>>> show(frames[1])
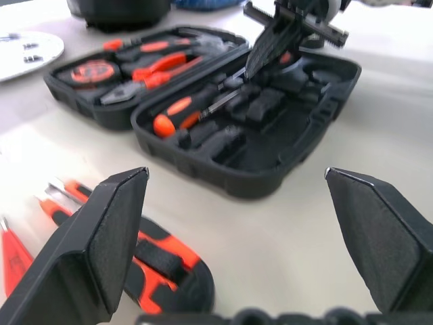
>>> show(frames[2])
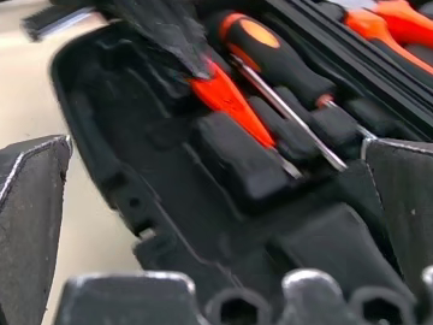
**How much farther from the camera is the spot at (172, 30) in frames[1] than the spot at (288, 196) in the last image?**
19.7 cm

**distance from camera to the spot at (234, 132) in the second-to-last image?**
21.2 cm

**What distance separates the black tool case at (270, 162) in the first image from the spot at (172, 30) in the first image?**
31.0 cm

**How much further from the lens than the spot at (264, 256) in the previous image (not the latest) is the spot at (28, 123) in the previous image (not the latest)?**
11.0 cm

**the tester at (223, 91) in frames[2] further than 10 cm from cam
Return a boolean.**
true

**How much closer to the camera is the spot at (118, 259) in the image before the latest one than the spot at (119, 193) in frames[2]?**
12.4 cm

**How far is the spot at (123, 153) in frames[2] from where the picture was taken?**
22.7 cm

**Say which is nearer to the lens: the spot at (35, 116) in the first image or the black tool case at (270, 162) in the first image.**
the black tool case at (270, 162) in the first image

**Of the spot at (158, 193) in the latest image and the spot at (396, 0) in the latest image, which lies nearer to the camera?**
the spot at (158, 193) in the latest image

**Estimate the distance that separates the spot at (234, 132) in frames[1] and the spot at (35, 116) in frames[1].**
21.7 cm

